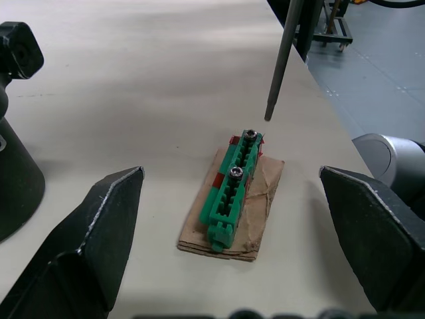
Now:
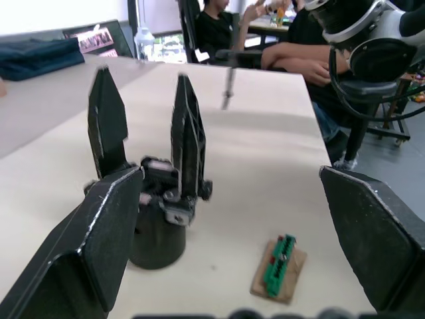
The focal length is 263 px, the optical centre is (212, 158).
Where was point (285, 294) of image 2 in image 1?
[245, 241]
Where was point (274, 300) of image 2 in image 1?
[224, 257]
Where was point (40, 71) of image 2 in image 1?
out of view
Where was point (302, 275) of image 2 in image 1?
[273, 198]
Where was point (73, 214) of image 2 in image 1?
on the gripper
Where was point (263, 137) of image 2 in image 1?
[190, 13]
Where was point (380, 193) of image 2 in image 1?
on the gripper
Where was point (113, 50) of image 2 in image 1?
out of view
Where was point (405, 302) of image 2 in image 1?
on the gripper
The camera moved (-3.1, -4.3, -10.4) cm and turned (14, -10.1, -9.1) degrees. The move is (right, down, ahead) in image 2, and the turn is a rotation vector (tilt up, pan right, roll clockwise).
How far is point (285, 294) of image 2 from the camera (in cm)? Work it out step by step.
Match in image 1: (245, 241)
Lens distortion: small
With the camera's turn undone = (245, 241) rotated by (-14, 10.1, 9.1) degrees = (279, 333)
Disparity in y = 333 − 294 = 39 px
Pixels from centre = 333 − 158 = 175 px
Depth = (focal length × move down − pixels from centre × move ahead) / disparity = (263 × (-4.3) − 175 × (-10.4)) / 39 = (-1130.9 − (-1820)) / 39 = 689.1 / 39 = 17.7 cm
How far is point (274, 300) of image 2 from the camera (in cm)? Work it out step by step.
Match in image 1: (224, 257)
Lens distortion: small
With the camera's turn undone = (224, 257) rotated by (-14, 10.1, 9.1) degrees = (252, 347)
Disparity in y = 347 − 300 = 47 px
Pixels from centre = 347 − 158 = 189 px
Depth = (focal length × move down − pixels from centre × move ahead) / disparity = (263 × (-4.3) − 189 × (-10.4)) / 47 = (-1130.9 − (-1965.6)) / 47 = 834.7 / 47 = 17.8 cm
